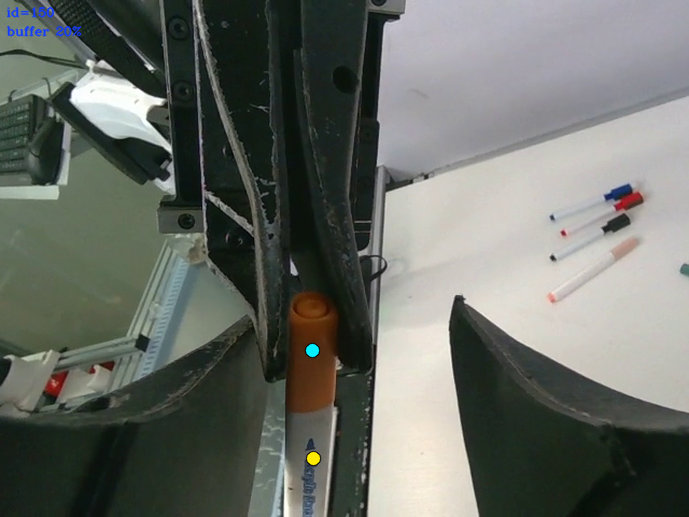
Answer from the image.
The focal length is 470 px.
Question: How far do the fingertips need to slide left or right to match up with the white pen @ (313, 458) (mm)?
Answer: Left by 12 millimetres

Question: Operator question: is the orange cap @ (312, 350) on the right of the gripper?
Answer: No

